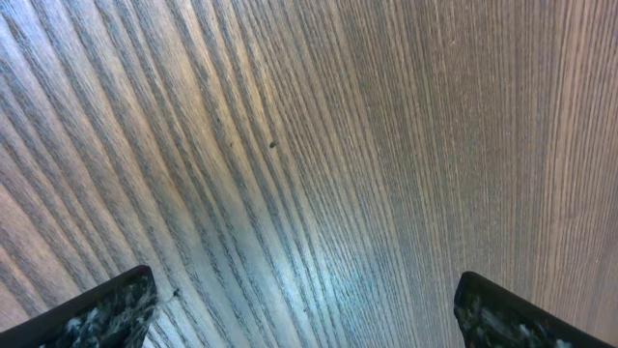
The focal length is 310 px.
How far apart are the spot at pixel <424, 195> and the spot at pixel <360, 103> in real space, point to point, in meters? 0.054 meters
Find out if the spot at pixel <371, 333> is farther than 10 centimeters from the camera yes
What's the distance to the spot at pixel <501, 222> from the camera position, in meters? 0.161 meters
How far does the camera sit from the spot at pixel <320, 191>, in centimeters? 12.5 centimeters
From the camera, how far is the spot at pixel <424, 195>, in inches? 5.5 inches
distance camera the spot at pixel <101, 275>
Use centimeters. 11.3 centimeters
